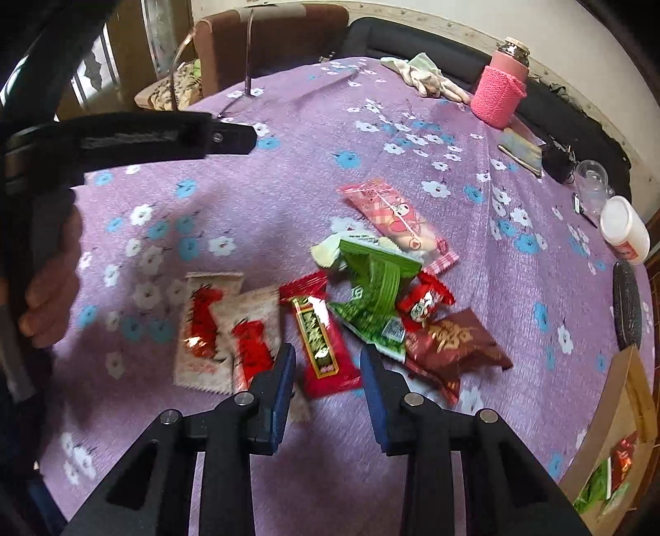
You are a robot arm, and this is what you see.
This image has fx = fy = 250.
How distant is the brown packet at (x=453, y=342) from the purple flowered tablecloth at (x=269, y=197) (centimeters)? Roughly 16.8 cm
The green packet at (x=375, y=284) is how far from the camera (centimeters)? Roughly 13.0 cm
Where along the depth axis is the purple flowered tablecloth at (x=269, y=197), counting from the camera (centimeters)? Roughly 19.3 cm
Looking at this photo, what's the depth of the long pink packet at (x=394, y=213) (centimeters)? Roughly 16.8 cm
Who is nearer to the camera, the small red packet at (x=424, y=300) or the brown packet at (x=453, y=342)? The brown packet
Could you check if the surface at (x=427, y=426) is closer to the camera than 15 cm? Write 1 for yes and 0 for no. 1
